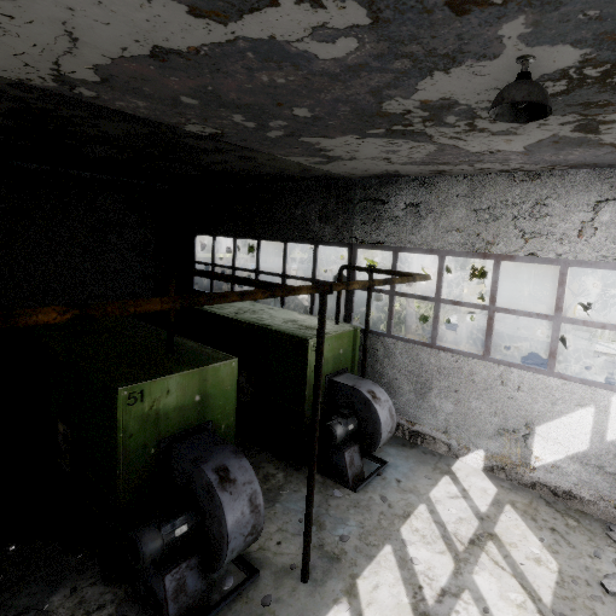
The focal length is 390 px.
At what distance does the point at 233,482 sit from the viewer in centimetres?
568

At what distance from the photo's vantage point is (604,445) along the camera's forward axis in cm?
757

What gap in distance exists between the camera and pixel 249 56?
360 centimetres

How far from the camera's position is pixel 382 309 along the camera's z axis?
91.9ft

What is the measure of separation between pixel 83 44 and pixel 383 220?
7.79 meters

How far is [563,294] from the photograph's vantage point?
7717 millimetres

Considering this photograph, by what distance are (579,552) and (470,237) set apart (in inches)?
249

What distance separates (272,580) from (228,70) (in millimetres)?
7018

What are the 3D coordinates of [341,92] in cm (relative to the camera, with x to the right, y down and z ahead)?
(40, -253, 431)

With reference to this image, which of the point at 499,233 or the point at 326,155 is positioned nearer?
the point at 326,155

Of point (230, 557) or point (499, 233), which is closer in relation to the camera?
point (230, 557)

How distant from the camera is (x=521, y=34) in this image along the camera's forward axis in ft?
9.17

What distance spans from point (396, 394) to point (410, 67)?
854 cm

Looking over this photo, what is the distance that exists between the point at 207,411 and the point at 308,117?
194 inches

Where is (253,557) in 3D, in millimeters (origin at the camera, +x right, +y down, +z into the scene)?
(-859, 3992, 6661)

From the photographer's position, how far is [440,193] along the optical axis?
9.11 meters

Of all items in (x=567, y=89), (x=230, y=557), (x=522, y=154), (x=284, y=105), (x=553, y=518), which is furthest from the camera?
(x=553, y=518)

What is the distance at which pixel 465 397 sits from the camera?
9.30m

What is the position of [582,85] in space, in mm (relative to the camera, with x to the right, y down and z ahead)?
(2771, -2248, 3567)

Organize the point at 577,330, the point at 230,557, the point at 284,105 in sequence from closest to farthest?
the point at 284,105, the point at 230,557, the point at 577,330

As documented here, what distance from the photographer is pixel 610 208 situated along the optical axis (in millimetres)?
6979

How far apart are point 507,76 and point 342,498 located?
25.4 feet
